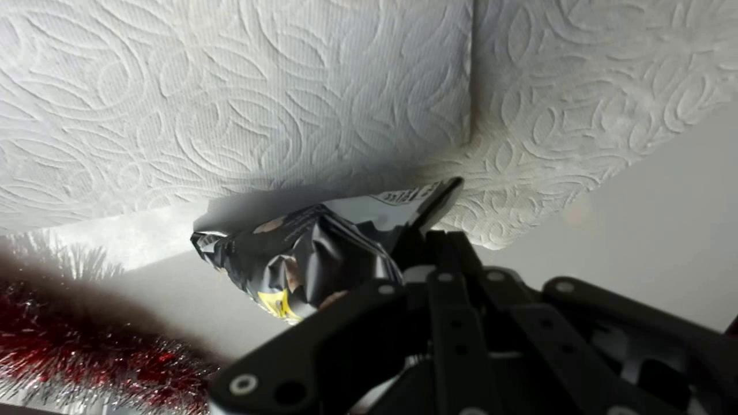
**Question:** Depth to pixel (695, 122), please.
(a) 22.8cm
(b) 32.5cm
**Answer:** (a) 22.8cm

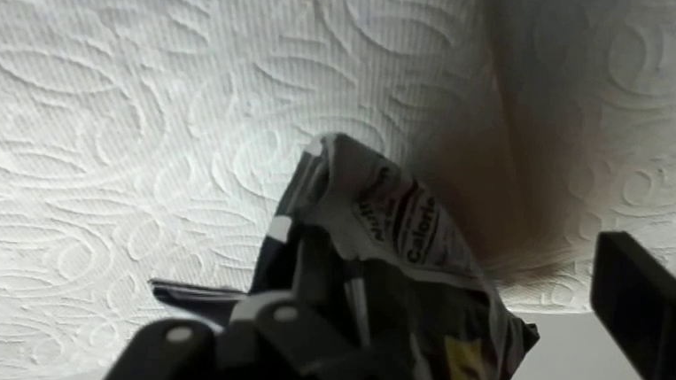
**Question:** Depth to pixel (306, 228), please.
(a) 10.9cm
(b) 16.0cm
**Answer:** (b) 16.0cm

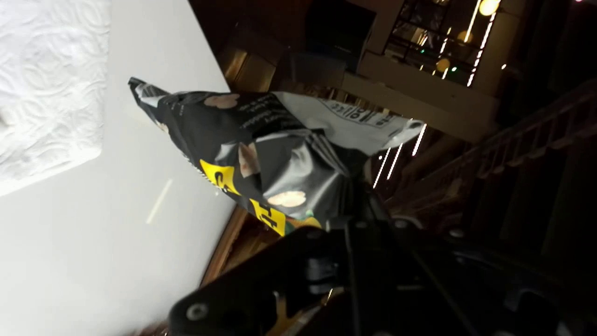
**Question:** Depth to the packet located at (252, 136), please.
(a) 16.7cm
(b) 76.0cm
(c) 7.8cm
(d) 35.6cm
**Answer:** (a) 16.7cm

